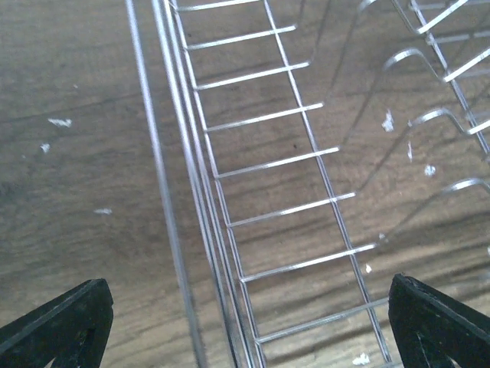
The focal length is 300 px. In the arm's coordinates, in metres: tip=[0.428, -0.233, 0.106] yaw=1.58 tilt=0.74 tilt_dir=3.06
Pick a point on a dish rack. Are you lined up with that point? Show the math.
Dish rack: at (220, 225)
Where the gripper would land if it went straight down: (237, 289)
Offset right in the picture ~ -0.012 m
Offset up in the picture ~ 0.038 m
Picture right, in the arm's axes = (cos(yaw), sin(yaw)) = (cos(1.58), sin(1.58)) = (-0.009, 1.000)
Picture up, in the arm's axes = (-sin(yaw), cos(yaw)) = (-1.000, -0.009)
Move = offset right * picture right + offset up * picture up = -0.012 * (-0.009, 1.000) + 0.038 * (-1.000, -0.009) = (-0.038, -0.012) m
Target = tip + move = (0.428, -0.233) + (-0.038, -0.012) = (0.390, -0.245) m
Distance to move = sqrt((-0.038)**2 + (-0.012)**2) = 0.040 m
Lined up (within 0.02 m)? 0.040 >= 0.02, so no
